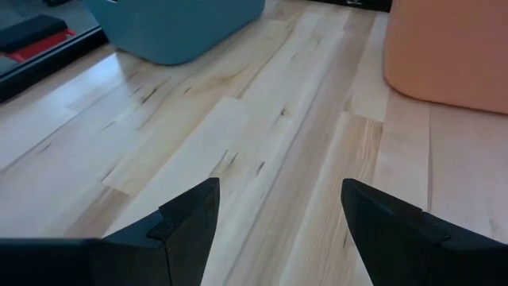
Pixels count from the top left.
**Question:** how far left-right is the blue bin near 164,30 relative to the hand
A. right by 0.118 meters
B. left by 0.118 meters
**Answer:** B. left by 0.118 meters

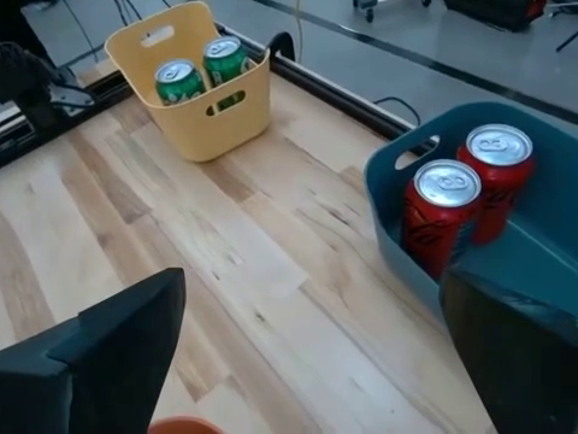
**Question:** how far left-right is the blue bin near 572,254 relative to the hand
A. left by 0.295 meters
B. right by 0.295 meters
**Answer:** B. right by 0.295 meters

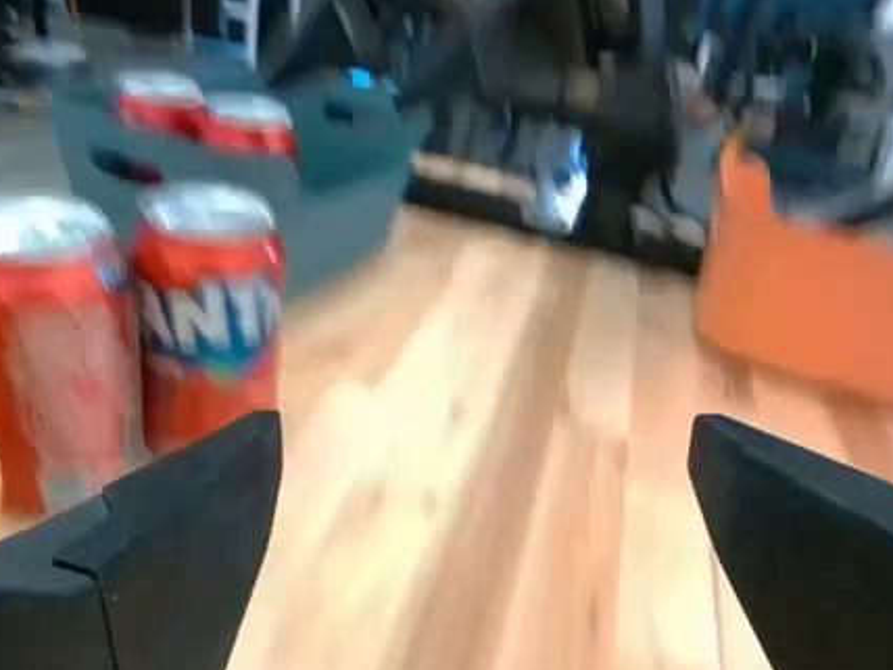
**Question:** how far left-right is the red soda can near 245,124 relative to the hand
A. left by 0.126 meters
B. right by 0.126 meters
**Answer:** A. left by 0.126 meters

